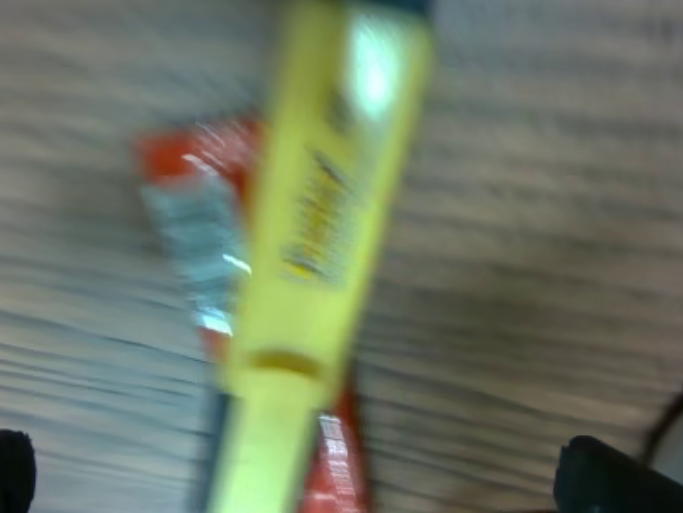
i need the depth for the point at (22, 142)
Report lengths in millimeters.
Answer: ~109 mm
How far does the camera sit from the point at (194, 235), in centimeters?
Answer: ~11.2 cm
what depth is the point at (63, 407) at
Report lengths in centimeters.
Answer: ~13.6 cm
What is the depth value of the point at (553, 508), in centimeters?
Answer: ~15.6 cm
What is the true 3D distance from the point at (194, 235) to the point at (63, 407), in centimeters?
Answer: ~6.5 cm
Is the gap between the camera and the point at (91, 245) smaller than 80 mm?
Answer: no
